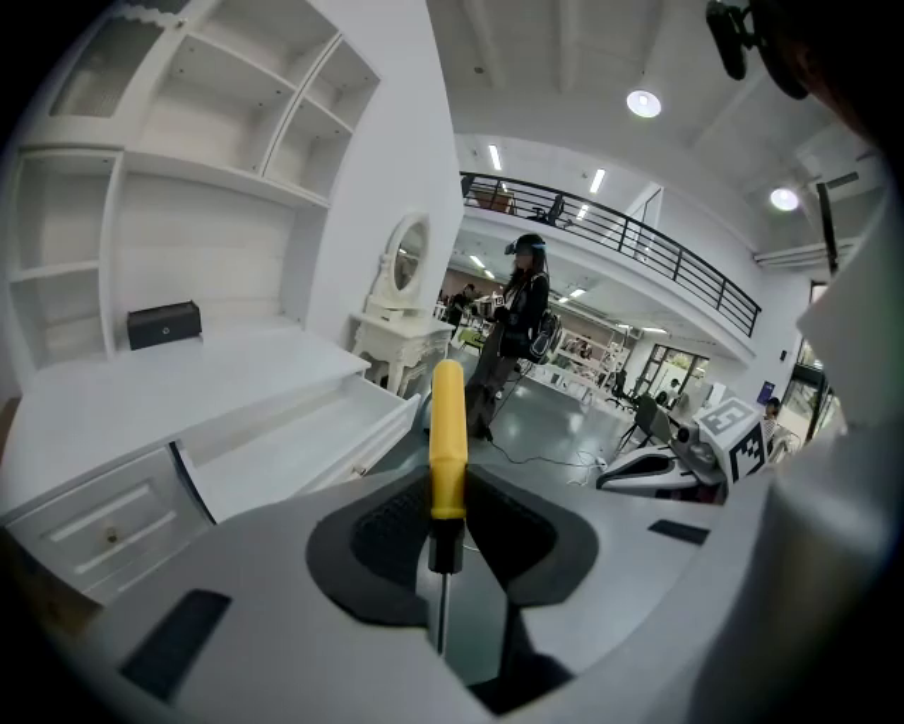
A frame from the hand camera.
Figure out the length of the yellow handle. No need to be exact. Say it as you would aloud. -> nine centimetres
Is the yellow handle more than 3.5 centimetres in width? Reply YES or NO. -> NO
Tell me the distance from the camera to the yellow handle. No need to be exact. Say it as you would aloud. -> twelve centimetres
